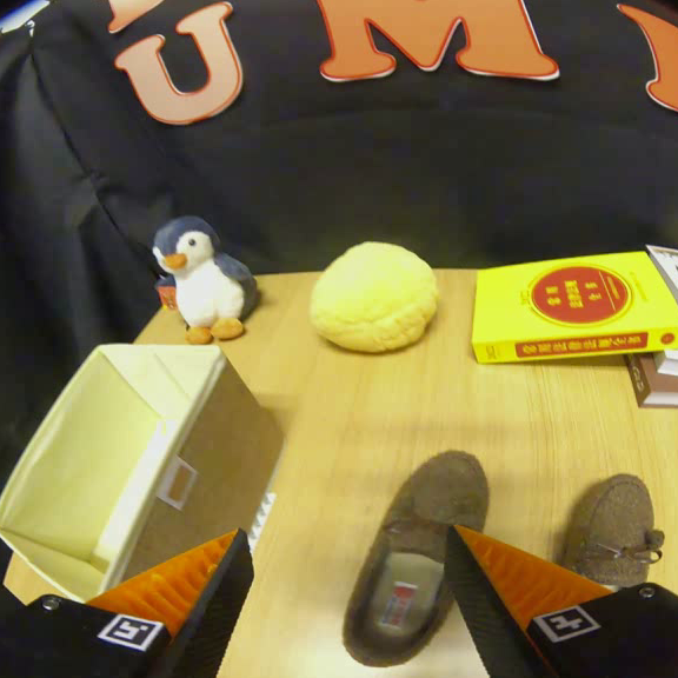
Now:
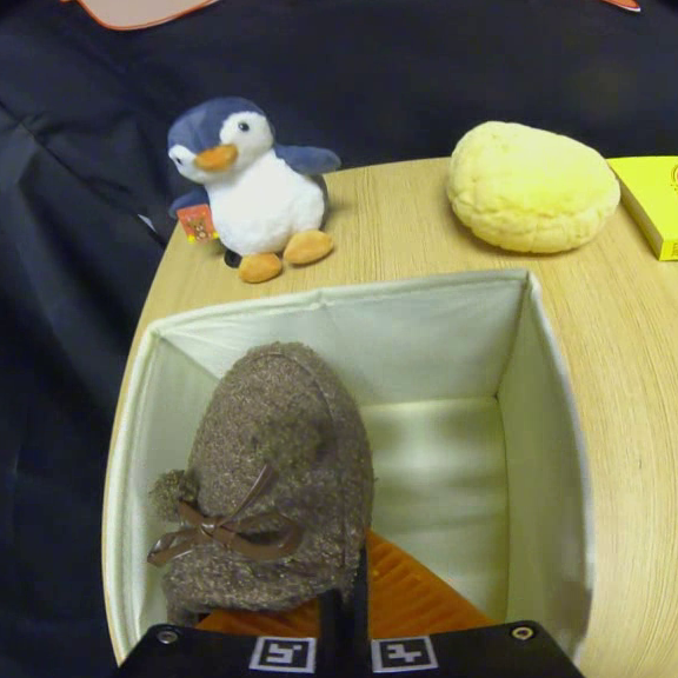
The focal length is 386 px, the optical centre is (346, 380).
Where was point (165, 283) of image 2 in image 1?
[150, 332]
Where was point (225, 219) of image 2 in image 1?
[181, 300]
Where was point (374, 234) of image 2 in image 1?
[274, 326]
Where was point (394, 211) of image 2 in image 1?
[296, 309]
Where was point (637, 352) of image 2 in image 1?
[405, 430]
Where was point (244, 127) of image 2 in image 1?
[192, 243]
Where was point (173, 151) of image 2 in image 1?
[154, 250]
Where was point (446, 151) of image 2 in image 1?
hidden
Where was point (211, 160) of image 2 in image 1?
[171, 262]
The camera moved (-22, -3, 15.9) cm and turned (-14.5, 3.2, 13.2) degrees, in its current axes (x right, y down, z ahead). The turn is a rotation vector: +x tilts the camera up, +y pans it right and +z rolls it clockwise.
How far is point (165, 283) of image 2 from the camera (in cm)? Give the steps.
Same point in image 1: (150, 332)
Lens distortion: too large to triangulate
Estimated depth ≈ 46.8 cm
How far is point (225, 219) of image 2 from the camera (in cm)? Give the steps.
Same point in image 1: (181, 300)
Lens distortion: too large to triangulate
Estimated depth ≈ 34.6 cm
